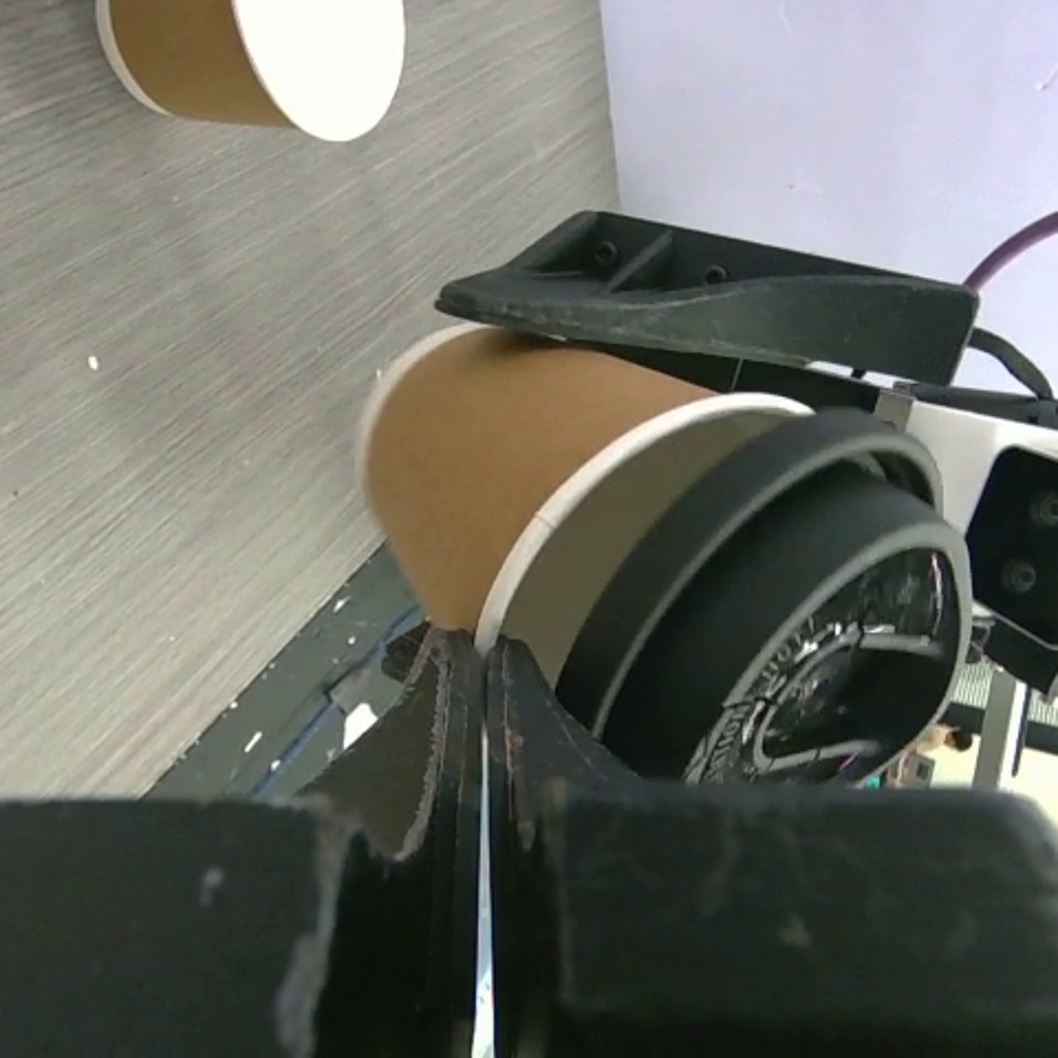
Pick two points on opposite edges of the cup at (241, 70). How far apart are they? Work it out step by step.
Actual span ≈ 11.1 cm
Edge pixels: (115, 70), (400, 70)
Apparent span = 400 − 115 = 285 px
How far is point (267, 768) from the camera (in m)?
0.49
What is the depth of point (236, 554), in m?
0.44
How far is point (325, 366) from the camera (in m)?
0.47
